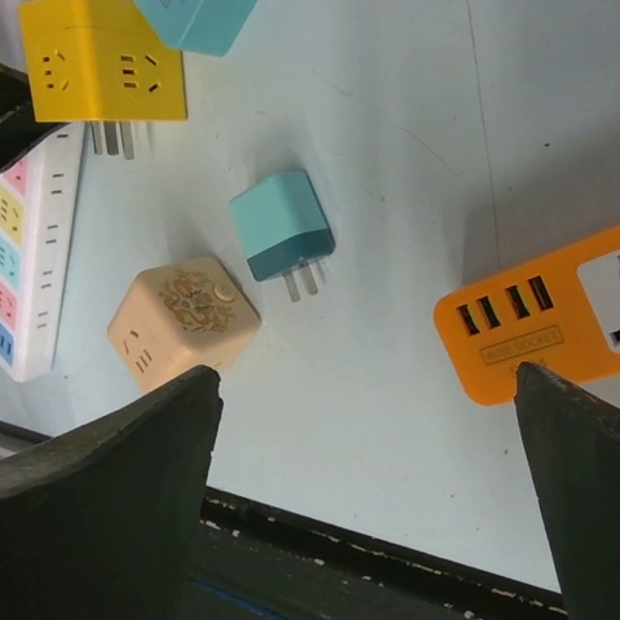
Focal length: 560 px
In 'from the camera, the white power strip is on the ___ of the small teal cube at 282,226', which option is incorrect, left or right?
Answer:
right
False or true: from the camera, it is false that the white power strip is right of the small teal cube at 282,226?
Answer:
true
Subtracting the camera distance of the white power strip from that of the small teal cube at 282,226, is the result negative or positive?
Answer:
negative
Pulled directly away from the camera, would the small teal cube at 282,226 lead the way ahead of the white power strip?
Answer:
no
